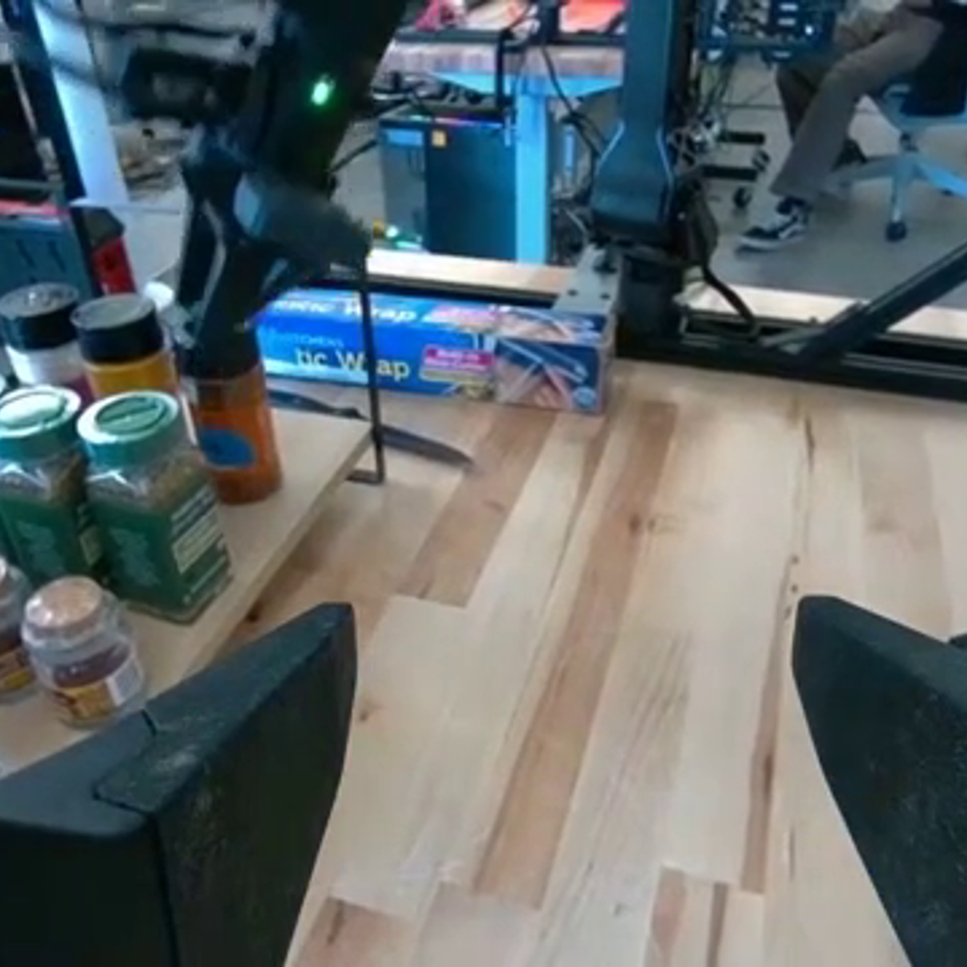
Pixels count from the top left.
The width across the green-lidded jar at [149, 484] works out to 0.05 m.
